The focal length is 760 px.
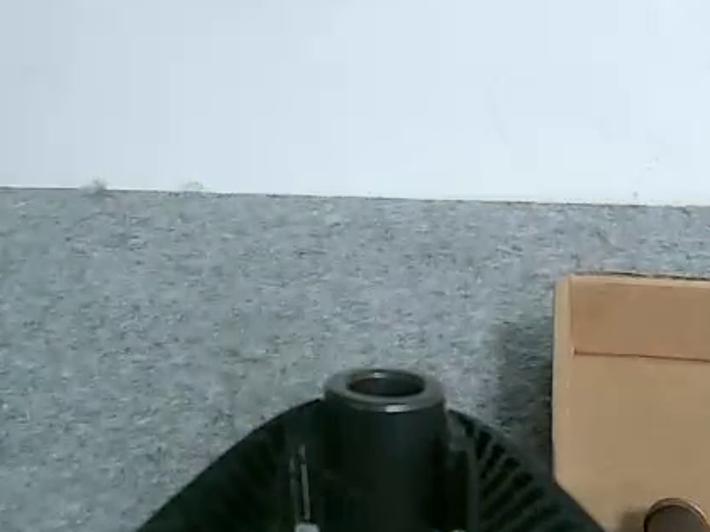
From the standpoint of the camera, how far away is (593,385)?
30.9 cm

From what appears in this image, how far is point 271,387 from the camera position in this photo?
1.061ft

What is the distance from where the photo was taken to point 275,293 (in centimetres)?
38.5

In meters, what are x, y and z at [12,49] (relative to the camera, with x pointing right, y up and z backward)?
(-0.195, 0.124, -0.461)

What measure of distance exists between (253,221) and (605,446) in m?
0.25

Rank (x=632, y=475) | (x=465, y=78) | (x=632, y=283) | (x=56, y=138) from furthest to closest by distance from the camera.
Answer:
(x=56, y=138), (x=465, y=78), (x=632, y=283), (x=632, y=475)

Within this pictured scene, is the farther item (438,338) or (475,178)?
(475,178)

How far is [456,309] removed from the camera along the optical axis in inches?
14.37

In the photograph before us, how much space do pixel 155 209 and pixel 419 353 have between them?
0.21 metres

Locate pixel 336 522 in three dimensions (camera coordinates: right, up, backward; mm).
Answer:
(-3, -40, -120)

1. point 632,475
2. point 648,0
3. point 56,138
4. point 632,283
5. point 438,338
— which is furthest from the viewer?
point 56,138

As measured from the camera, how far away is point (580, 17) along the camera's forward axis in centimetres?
40.1

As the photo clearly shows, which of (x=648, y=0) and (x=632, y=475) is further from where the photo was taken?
(x=648, y=0)

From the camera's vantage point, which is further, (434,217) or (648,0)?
(434,217)

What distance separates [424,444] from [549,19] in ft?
1.12

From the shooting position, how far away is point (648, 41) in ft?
1.32

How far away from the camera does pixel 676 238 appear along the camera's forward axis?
1.353 feet

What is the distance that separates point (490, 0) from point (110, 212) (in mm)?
251

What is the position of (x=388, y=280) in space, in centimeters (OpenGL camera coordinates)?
(1.7, -0.7, -38.9)

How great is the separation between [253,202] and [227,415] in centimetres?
19.0

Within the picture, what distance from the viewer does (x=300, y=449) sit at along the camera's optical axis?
0.386ft

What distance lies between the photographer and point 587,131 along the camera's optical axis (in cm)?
43.3

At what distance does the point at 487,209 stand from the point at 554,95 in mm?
75
